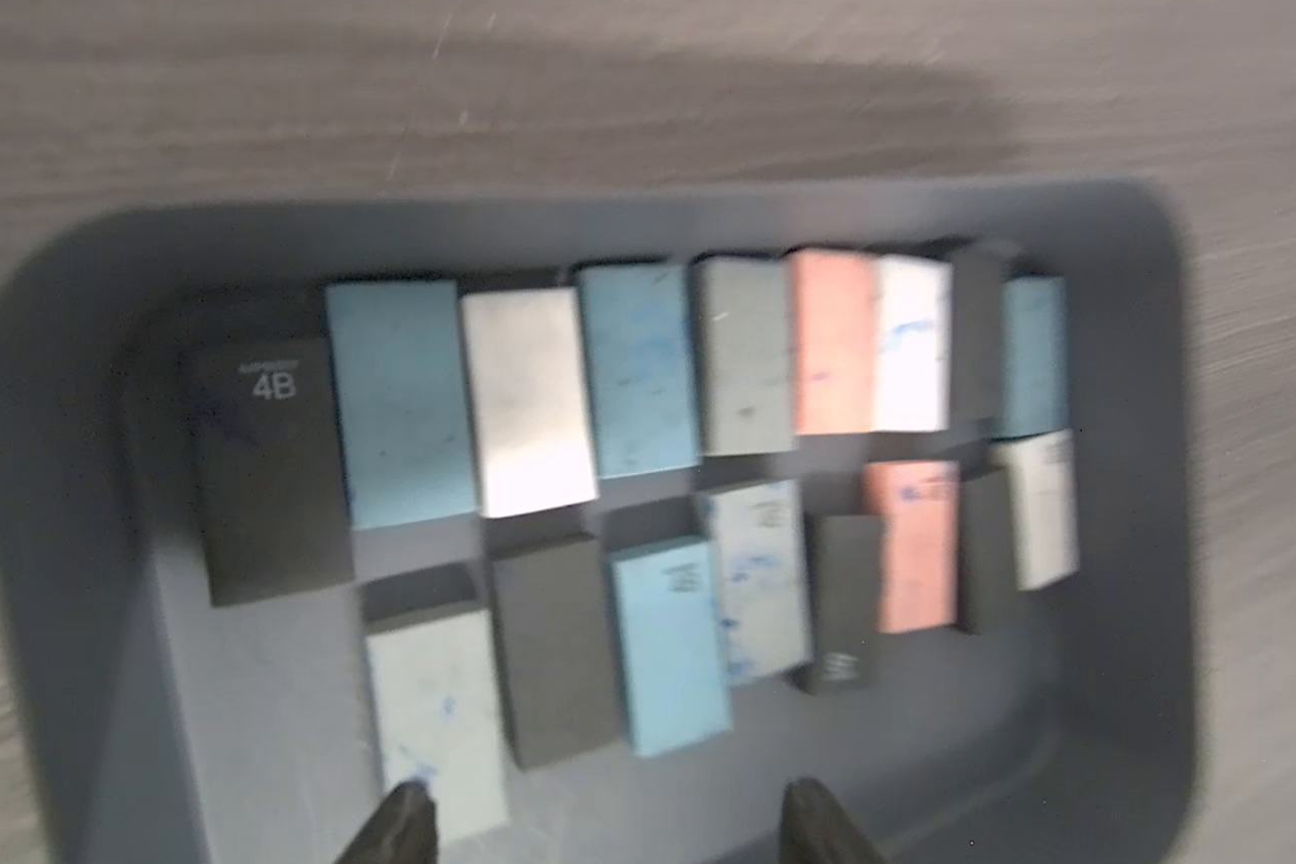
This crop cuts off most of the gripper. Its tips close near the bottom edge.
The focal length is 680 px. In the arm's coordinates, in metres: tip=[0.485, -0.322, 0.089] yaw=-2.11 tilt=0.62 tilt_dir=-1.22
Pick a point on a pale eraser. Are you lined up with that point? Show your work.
Pale eraser: pixel (438, 708)
Spot straight below the gripper: (486, 689)
Error right in the image ≈ -0.010 m
Error up in the image ≈ -0.003 m
Image right, in the arm's axes = (cos(yaw), sin(yaw)) = (cos(-2.11), sin(-2.11)) = (-0.513, -0.858)
Image up, in the arm's axes = (-sin(yaw), cos(yaw)) = (0.858, -0.513)
Move = error right * image right + error up * image up = -0.010 * (-0.513, -0.858) + (-0.003) * (0.858, -0.513) = (0.003, 0.010) m
Target = tip + move = (0.485, -0.322) + (0.003, 0.010) = (0.488, -0.312) m
Distance to move = sqrt(0.003^2 + 0.010^2) = 0.010 m
Lined up (within 0.02 m)? 0.010 < 0.02, so yes
